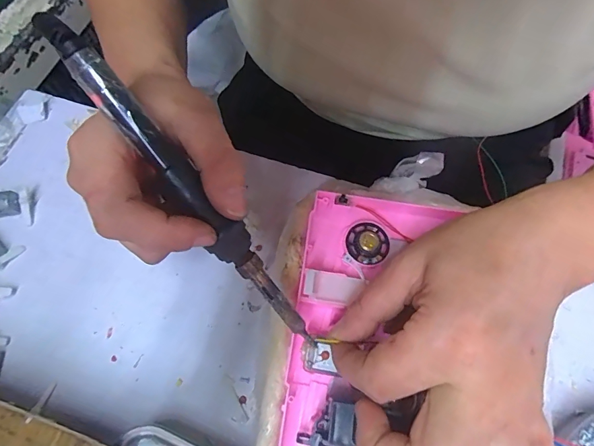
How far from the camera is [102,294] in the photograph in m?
0.28

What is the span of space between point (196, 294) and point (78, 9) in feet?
1.18

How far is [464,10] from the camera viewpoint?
190 millimetres

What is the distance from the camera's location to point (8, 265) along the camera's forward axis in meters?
0.28

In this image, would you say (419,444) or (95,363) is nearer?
(419,444)

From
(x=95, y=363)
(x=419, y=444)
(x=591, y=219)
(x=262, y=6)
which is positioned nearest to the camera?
(x=419, y=444)

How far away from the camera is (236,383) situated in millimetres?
254

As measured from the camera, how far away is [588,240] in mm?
183

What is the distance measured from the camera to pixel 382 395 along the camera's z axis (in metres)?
0.17

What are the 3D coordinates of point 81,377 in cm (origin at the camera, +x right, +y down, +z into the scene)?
(-14.0, 10.0, 25.3)

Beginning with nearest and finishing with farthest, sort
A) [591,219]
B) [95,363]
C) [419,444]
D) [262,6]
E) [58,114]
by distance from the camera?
[419,444] → [591,219] → [262,6] → [95,363] → [58,114]

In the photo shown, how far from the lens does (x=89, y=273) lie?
0.28 metres

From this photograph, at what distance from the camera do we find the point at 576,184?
19.0 centimetres

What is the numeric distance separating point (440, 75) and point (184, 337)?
0.776 ft

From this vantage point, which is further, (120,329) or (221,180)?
(120,329)

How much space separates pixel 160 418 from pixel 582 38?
32.6 centimetres

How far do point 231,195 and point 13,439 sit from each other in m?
0.17

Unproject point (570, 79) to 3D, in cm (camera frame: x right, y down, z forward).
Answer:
(16.2, -8.6, 21.8)

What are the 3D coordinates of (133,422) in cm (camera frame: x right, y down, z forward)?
(-10.1, 12.2, 24.1)

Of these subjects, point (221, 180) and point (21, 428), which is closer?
point (221, 180)

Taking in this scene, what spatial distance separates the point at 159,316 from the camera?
0.27 metres

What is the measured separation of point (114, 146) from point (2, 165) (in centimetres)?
22.4

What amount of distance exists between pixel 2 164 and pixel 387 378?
13.49 inches
